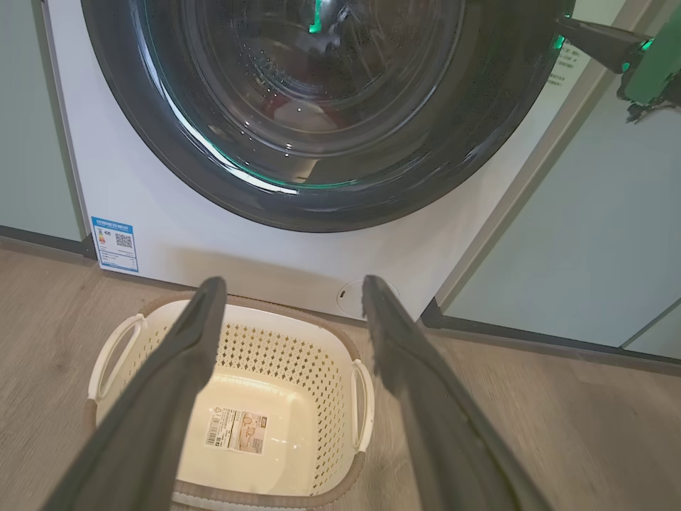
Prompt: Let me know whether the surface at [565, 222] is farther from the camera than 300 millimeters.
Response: Yes

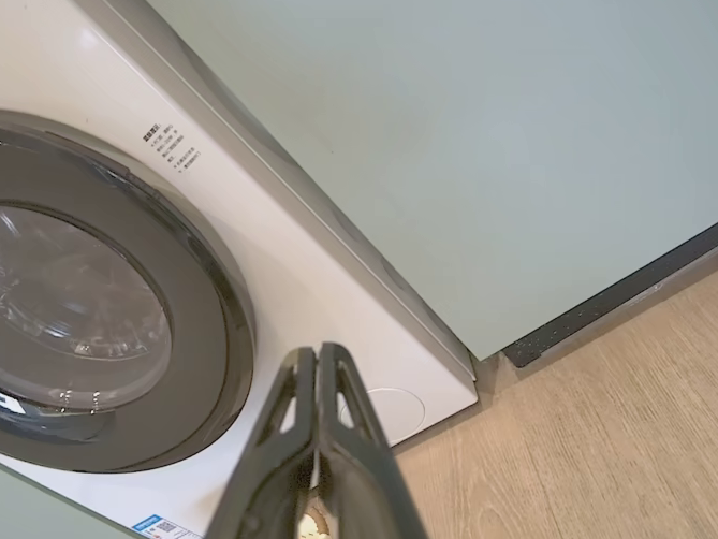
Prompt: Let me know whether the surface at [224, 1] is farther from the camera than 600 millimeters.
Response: No

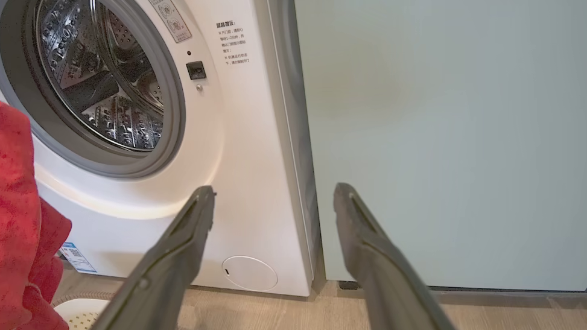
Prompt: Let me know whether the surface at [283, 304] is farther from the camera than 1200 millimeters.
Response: No

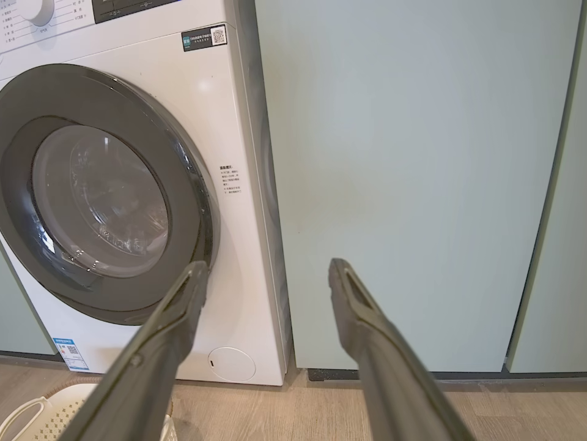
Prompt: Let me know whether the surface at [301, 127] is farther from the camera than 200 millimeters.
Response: Yes

